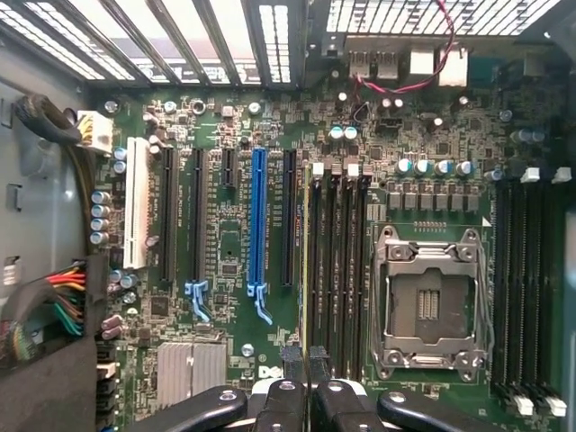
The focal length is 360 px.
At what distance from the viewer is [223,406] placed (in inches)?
3.24

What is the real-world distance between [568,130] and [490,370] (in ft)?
0.567

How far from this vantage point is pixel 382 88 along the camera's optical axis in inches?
9.49

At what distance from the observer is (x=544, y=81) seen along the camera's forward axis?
0.242m

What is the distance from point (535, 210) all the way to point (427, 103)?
10.3 cm

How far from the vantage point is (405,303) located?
0.240 meters

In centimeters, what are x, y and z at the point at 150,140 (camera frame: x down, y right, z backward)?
(-5.3, -9.1, -23.6)

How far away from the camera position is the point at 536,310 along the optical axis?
0.782 feet

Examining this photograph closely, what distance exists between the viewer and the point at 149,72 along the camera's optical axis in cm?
22.7

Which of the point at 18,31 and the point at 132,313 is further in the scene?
the point at 132,313

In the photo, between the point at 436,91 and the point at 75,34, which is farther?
the point at 436,91

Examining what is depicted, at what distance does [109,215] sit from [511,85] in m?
0.290

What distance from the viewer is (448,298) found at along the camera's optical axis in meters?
0.239

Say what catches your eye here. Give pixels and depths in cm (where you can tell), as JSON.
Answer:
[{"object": "empty CPU socket", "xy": [429, 301], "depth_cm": 24.0}, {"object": "blue slot strip", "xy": [257, 225], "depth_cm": 23.7}, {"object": "ram", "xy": [306, 261]}]

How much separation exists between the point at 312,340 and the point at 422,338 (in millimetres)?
74

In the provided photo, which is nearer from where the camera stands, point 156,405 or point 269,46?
point 269,46

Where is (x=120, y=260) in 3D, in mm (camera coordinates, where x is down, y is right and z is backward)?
(28, -115, -242)

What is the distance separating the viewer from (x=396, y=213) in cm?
24.3
